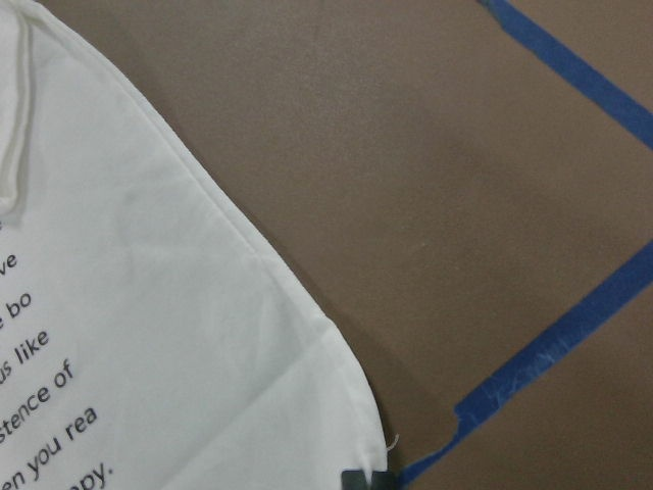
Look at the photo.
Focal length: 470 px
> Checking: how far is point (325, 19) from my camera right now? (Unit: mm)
That's 214 millimeters.
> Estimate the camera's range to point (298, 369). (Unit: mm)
Somewhere near 180 millimeters.
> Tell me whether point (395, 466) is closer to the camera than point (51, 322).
Yes
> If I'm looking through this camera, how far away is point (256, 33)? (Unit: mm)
I'd say 223 millimeters.
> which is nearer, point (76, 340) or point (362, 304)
Point (362, 304) is nearer.
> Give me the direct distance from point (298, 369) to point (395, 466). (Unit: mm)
~49 millimeters
